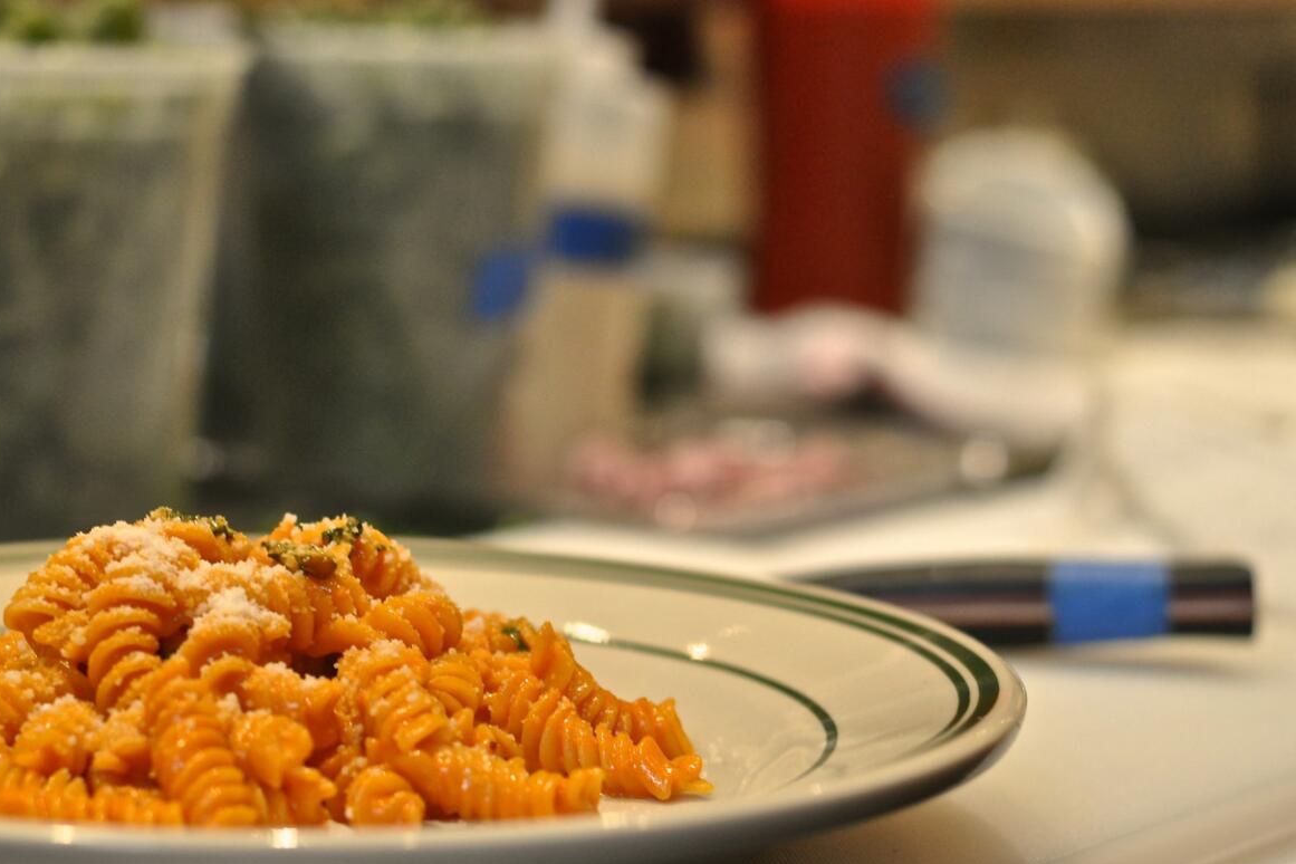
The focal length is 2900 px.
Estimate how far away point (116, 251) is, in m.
0.724
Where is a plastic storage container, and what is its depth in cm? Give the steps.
Location: (378, 266)
Endpoints: (345, 507), (412, 29)
Apparent size = √((412 - 345)² + (507 - 29)²) = 483 px
True size ≈ 13.8 cm
Depth = focal length × true size / apparent size = 2900 × 13.8 / 483 = 82.9 cm
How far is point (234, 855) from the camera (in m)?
0.422
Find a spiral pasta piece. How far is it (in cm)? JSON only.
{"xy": [38, 790], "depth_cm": 46.3}
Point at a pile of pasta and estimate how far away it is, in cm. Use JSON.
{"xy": [268, 697], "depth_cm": 47.5}
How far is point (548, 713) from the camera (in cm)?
50.1
